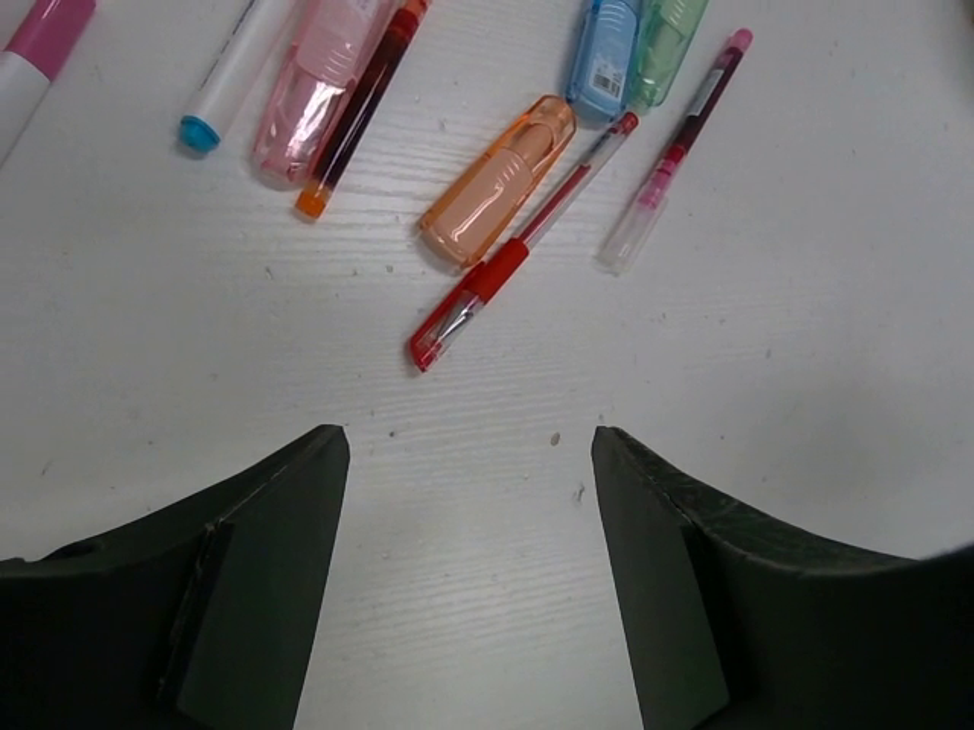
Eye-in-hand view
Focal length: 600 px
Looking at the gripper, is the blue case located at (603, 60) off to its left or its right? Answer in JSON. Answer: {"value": "right"}
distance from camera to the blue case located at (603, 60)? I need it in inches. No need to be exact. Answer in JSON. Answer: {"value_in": 10}
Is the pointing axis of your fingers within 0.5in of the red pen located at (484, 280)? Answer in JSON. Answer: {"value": false}
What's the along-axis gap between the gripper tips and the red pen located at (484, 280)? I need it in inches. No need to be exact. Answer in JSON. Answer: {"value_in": 4}
